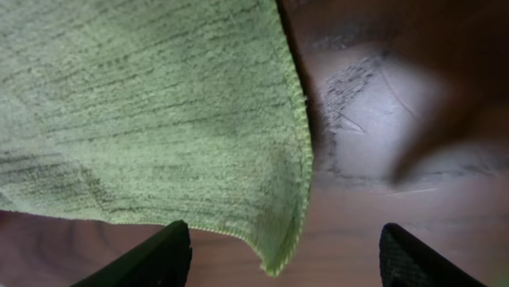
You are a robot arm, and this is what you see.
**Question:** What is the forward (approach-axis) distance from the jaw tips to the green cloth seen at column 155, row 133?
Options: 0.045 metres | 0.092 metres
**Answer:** 0.045 metres

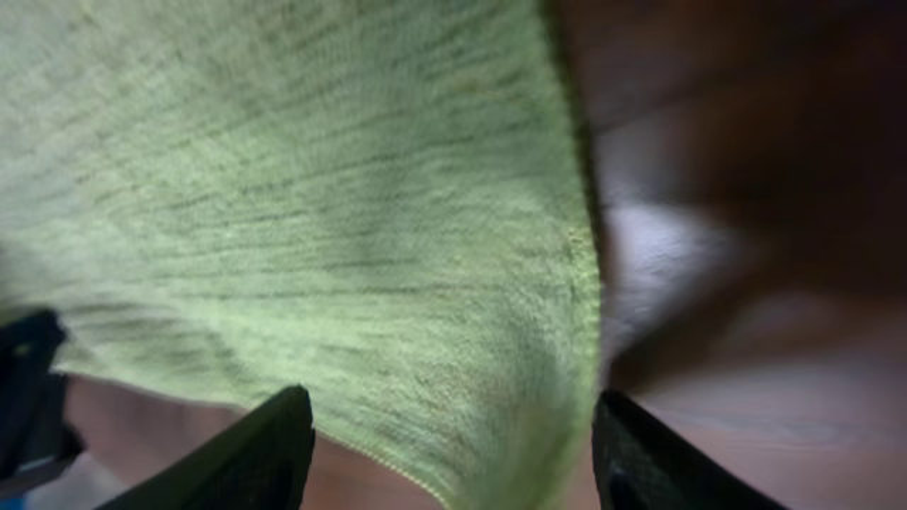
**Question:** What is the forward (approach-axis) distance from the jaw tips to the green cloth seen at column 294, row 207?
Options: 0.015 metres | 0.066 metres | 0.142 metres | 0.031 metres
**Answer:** 0.031 metres

